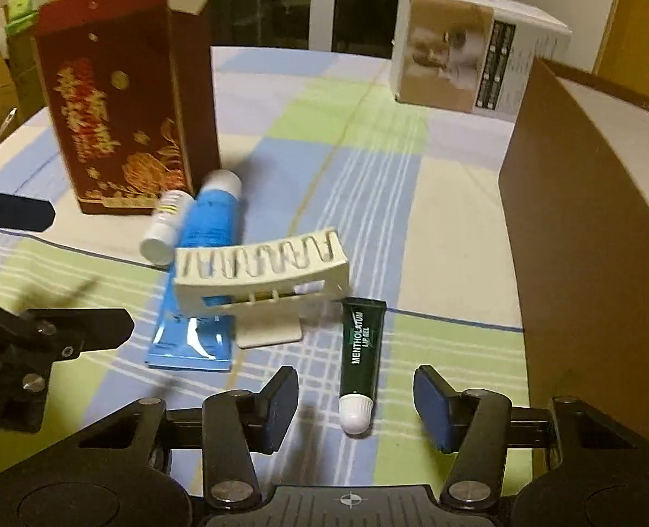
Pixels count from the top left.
### closest to cam between the upright red box at 117,119 and the white carton at 471,59?
the upright red box

### Which of the container at 596,254 or point 628,73 is the shorter distance from the camera?
the container at 596,254

### From the camera, how far is the small white bottle at 164,227? In cm, please.
24.1cm

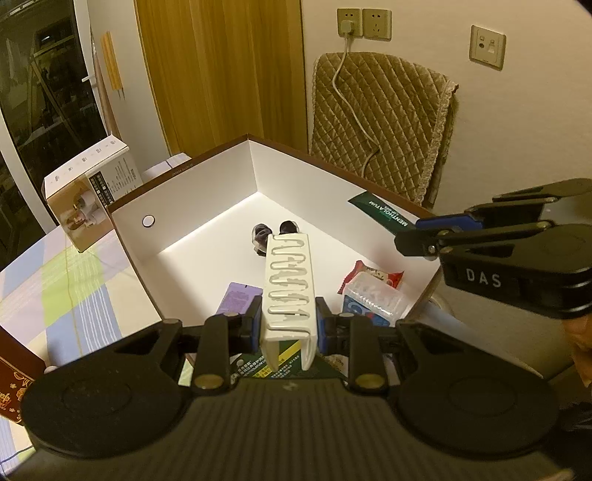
### closest to cam between the open white box at 192,207 and point 407,285?
point 407,285

### Which of point 279,278 or the purple card at 238,298 is the shorter distance from the camera?
point 279,278

### From the camera, how far is point 237,155? In cm, please.
42.5cm

